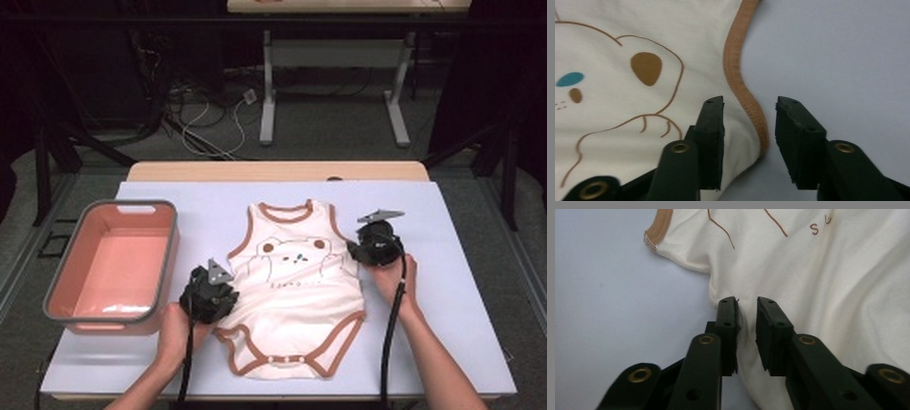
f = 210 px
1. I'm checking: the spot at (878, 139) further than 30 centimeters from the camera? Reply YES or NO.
NO
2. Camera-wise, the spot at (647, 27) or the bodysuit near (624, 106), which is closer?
bodysuit near (624, 106)
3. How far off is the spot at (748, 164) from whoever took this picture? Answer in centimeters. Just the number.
10.7
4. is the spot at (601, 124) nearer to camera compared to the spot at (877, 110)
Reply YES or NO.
YES
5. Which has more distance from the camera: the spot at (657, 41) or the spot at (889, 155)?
spot at (657, 41)
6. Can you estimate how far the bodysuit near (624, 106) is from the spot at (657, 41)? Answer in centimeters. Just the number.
5.6
